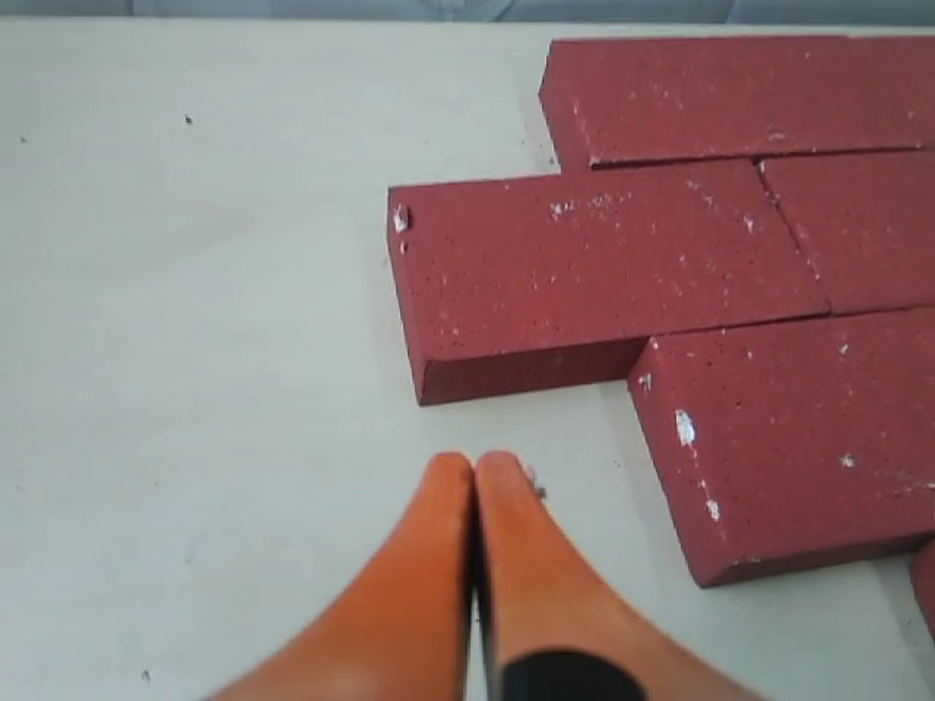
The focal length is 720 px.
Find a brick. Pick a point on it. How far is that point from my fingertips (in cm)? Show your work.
Where the fingertips would meet: at (476, 508), depth: about 12.0 cm
Brick: at (536, 284), depth: about 40.0 cm
Ahead = object depth - fingertip depth = 40.0 - 12.0 = 28.0 cm
Right of the fingertips: about 3.8 cm
Down from the fingertips: about -5.0 cm
Total distance = sqrt(ahead^2 + right^2 + down^2) = sqrt(28.0^2 + 3.8^2 + (-5.0)^2) = 28.7 cm
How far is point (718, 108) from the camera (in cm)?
49.4
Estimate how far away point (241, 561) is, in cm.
35.0
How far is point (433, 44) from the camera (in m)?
0.579
